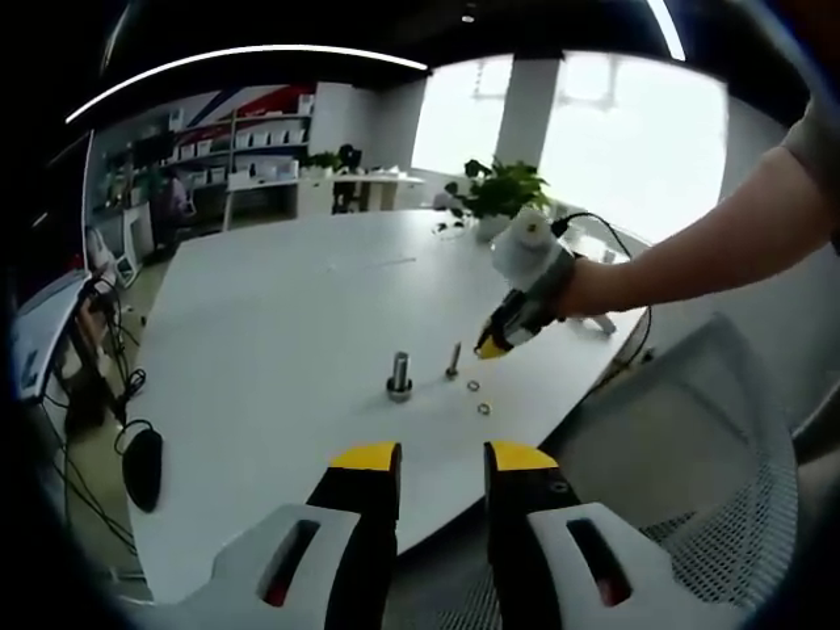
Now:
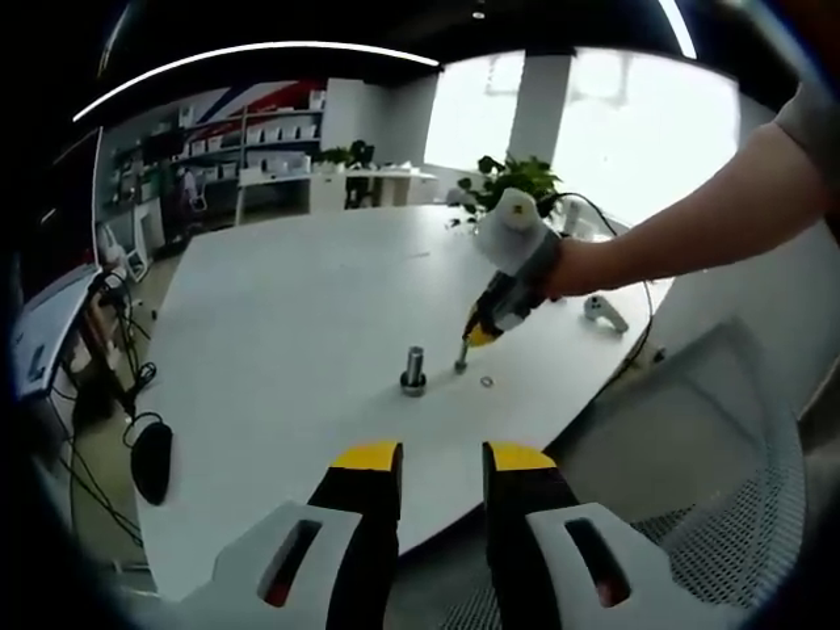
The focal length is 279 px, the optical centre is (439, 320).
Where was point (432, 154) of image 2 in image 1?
[419, 158]
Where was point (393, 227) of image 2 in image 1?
[381, 232]
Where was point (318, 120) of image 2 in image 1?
[306, 124]
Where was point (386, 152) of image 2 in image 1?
[374, 157]
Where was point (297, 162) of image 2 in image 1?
[285, 166]
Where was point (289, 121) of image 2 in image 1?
[278, 125]
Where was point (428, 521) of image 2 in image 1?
[425, 521]
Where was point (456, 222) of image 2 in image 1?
[442, 226]
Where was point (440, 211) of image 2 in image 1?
[427, 216]
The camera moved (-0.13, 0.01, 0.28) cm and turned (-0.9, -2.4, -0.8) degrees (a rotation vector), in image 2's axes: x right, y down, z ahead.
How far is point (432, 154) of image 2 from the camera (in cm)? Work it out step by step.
Match in image 1: (419, 158)
Lens distortion: too large to triangulate
Estimated depth ≈ 394.8 cm
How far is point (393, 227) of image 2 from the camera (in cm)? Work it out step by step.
Match in image 1: (381, 232)
Lens distortion: small
Corrected for the turn = (381, 232) rotated by (0.9, 2.4, 0.8) degrees = (394, 227)
Disparity in x = 394 - 393 = 1 px, too small to triangulate
Estimated depth ≈ 98.1 cm
